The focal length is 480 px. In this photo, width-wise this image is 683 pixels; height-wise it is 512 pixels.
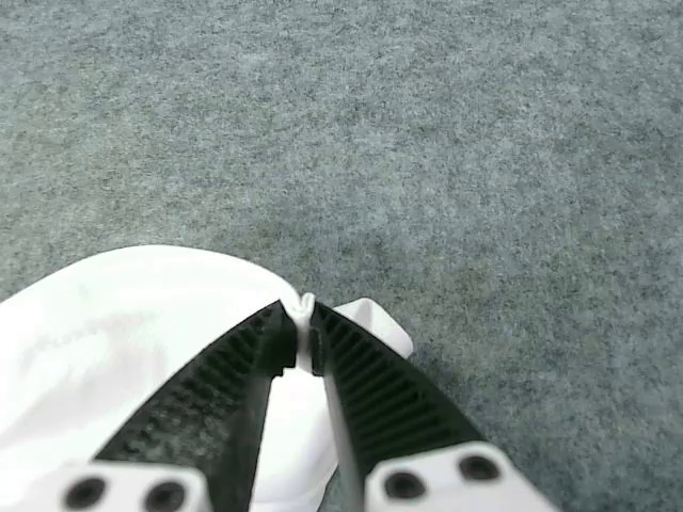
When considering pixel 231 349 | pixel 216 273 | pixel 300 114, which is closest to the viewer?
pixel 231 349

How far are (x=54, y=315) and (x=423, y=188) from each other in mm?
140

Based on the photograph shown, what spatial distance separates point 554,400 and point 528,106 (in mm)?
111

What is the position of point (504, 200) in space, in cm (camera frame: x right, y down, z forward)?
(6.3, -1.8, 17.9)

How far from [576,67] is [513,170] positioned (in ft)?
0.174

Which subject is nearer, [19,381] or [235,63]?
[19,381]

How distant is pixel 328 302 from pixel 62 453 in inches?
4.01

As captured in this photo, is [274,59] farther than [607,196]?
Yes

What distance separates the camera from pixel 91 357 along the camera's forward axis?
16.8 centimetres

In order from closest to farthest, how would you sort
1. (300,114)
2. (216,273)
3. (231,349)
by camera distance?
(231,349) < (216,273) < (300,114)

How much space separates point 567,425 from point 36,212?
221 millimetres

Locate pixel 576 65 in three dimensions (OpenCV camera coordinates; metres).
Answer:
(0.097, -0.074, 0.195)

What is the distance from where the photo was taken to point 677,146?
0.179m

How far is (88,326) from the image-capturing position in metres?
0.169

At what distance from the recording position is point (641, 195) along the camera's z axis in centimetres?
17.4

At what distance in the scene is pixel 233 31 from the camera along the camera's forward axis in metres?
0.225

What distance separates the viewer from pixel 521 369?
0.160 meters

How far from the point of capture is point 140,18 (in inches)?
9.34

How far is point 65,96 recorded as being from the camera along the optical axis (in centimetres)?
22.9

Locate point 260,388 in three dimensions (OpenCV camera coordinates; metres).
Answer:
(-0.016, 0.030, 0.106)

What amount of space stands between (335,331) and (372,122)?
0.106 metres

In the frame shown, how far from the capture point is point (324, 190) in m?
0.192

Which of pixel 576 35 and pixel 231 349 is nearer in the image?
pixel 231 349
